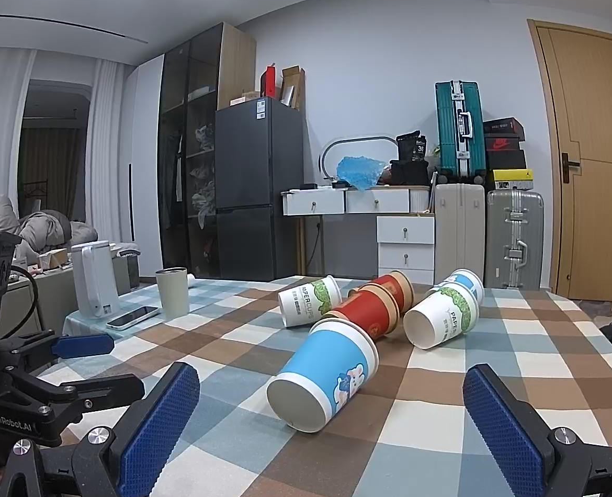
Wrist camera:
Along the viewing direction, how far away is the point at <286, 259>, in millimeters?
2354 mm
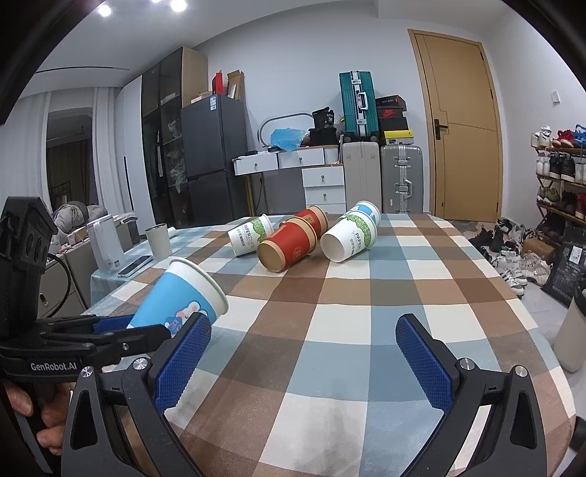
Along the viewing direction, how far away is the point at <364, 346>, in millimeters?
196 mm
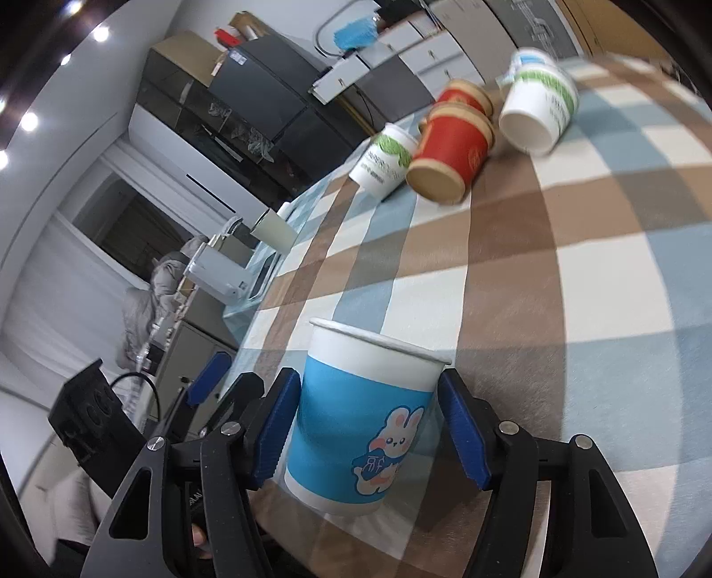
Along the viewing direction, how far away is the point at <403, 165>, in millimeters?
283 mm
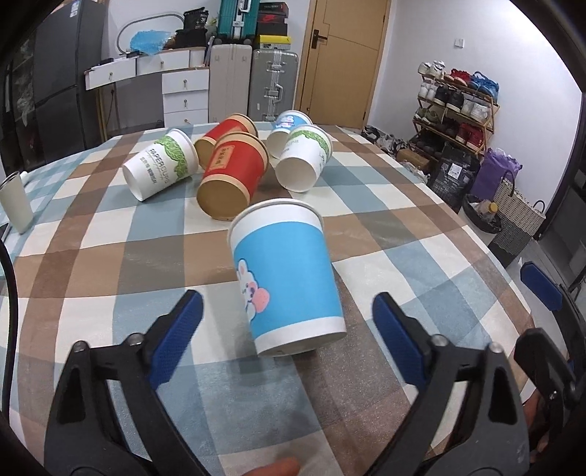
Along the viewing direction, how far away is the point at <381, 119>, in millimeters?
2251 mm
